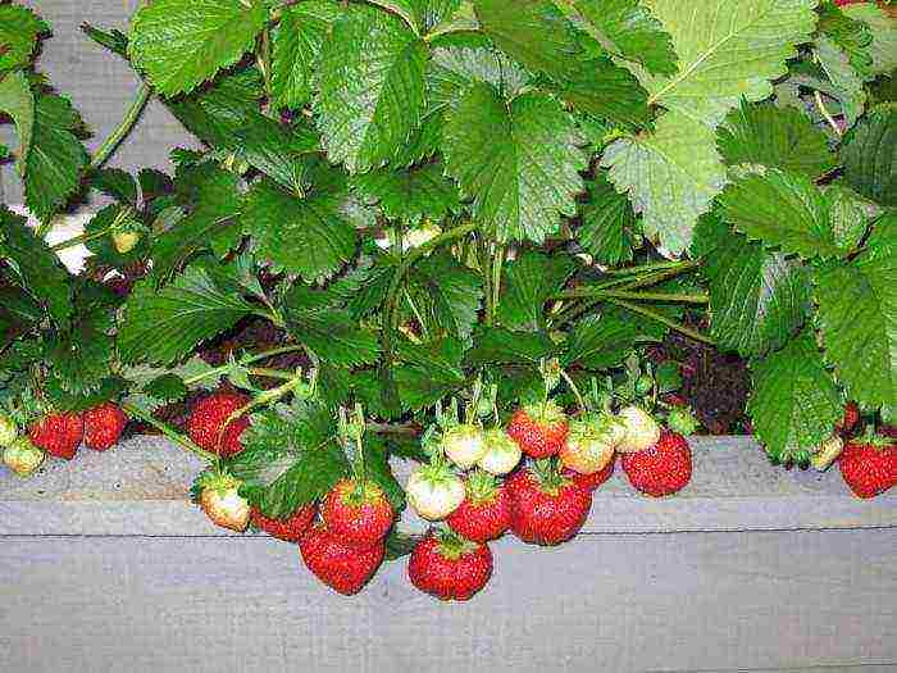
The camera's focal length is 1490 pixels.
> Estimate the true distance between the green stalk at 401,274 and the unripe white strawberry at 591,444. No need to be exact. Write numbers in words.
Eleven centimetres.
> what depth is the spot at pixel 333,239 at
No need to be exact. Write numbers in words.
Fifty-eight centimetres.
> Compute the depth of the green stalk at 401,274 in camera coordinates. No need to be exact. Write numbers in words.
Sixty-two centimetres.
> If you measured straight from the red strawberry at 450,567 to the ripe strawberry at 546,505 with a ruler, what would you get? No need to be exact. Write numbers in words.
Five centimetres.
